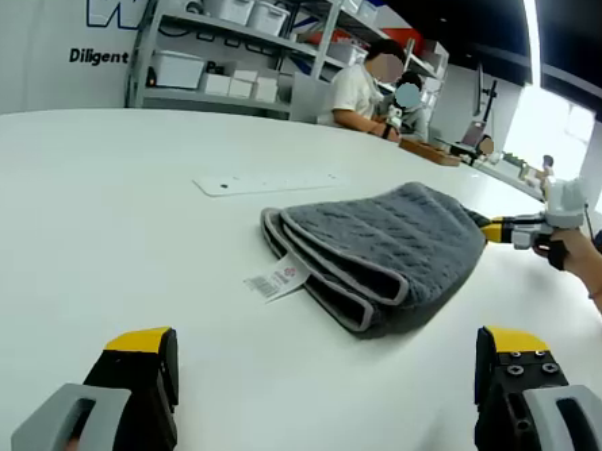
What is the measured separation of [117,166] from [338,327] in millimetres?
351

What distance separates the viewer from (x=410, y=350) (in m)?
0.181

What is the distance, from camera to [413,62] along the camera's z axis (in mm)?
3527

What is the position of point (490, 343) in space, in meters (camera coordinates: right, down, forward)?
(0.076, 0.051, 0.092)

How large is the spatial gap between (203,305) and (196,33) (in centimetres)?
267.5

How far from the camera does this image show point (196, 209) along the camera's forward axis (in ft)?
0.957

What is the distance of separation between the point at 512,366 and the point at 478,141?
2.306 metres

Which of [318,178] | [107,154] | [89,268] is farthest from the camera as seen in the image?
[318,178]

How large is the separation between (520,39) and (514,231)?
491.9 cm

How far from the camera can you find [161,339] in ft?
0.321

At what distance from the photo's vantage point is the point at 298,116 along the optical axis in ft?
5.484

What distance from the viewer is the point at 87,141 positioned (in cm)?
39.4

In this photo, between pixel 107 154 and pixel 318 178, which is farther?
pixel 318 178

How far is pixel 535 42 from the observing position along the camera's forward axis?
84.56 inches

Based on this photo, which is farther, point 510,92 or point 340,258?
point 510,92

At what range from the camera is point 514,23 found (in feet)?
7.972

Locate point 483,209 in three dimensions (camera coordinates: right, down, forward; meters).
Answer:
(0.476, -0.034, 0.641)

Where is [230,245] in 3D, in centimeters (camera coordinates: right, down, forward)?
(-6.3, 1.8, 25.2)

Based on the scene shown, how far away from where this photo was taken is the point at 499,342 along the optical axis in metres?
0.088

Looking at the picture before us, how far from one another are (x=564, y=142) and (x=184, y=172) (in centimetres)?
656.7

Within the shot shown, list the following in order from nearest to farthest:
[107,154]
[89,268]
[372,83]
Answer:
[89,268]
[107,154]
[372,83]

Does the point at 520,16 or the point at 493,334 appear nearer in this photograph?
the point at 493,334

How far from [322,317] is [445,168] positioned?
1227 mm
